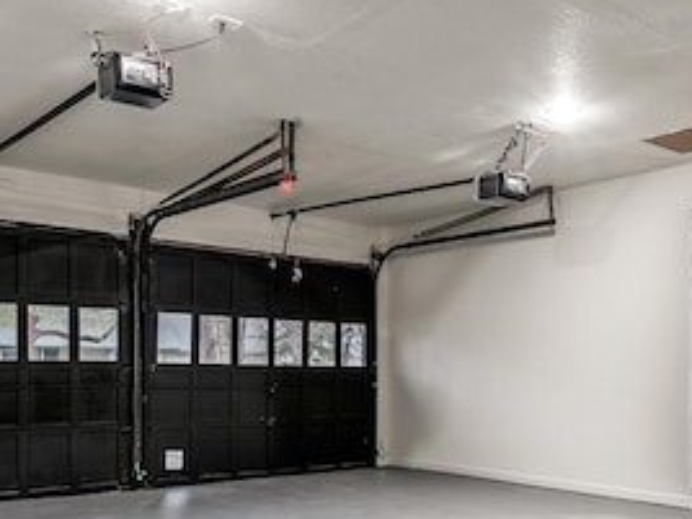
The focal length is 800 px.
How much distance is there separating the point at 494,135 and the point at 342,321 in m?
3.71

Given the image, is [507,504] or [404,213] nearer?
[507,504]

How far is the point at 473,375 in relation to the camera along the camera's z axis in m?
8.17

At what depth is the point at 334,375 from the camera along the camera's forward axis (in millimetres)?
8885

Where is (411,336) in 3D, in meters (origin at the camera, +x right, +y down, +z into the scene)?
(0.77, 0.91, 9.08)

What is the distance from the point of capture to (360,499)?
258 inches

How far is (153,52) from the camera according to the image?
420cm

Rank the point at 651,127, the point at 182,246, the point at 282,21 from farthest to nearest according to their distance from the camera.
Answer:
the point at 182,246
the point at 651,127
the point at 282,21

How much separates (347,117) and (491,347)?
3.38 m

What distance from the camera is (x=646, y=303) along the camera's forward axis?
21.5ft

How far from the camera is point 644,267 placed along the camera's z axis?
6609 millimetres

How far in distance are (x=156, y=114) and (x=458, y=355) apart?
4151 millimetres

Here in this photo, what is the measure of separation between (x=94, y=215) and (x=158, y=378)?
159 centimetres

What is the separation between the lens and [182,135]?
20.0ft

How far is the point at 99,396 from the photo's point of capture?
24.1 feet

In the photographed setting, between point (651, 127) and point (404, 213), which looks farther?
point (404, 213)

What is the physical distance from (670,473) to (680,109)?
2.91m

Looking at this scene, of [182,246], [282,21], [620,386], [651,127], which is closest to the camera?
[282,21]

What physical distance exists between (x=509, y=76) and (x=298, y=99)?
1343 mm

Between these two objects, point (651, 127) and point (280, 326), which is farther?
point (280, 326)

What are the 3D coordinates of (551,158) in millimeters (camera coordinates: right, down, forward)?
(1649, -779, 6419)

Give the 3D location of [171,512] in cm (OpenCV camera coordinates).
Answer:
(-133, 195, 601)

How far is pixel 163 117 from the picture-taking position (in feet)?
18.8
